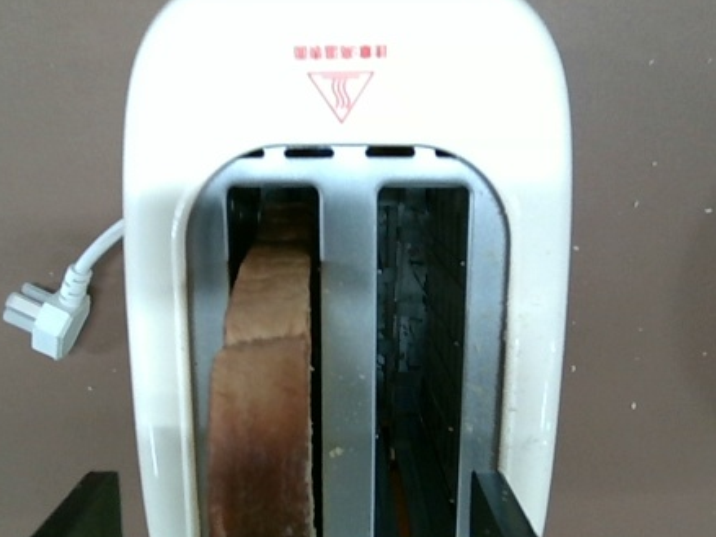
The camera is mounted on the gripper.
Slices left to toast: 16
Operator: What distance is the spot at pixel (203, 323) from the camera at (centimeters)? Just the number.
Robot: 17.7
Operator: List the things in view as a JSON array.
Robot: ["toaster", "slice of bread", "power plug", "cord", "red warning symbol", "crumbs", "brown surface", "gripper fingers"]
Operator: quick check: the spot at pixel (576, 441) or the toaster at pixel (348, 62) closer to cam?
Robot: toaster at pixel (348, 62)
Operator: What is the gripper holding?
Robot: The gripper doesn't appear to be holding anything; its dark fingers are apart at the bottom edge.
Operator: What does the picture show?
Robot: A white toaster seen from above on a brown surface, with a slice of bread in its left slot and the right slot empty.
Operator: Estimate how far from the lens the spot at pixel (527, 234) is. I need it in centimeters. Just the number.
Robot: 17.6
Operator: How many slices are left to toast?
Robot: There are 16 slices left to toast.
